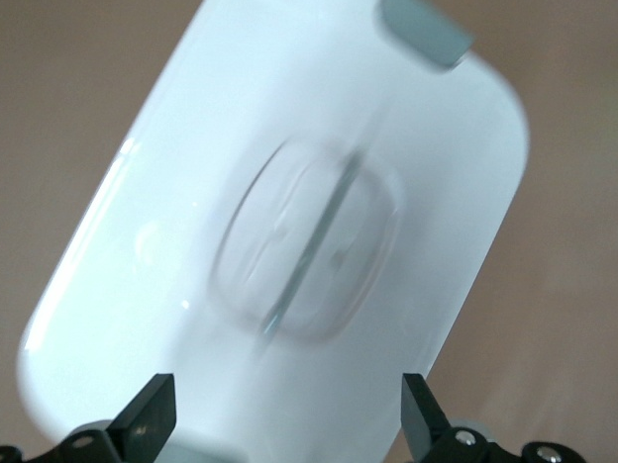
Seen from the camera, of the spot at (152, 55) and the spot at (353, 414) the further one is the spot at (152, 55).
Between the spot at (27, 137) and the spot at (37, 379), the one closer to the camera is the spot at (37, 379).
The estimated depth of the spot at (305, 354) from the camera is 25.2cm.
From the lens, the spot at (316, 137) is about 24.9cm away.
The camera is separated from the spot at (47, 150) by 33.1cm.
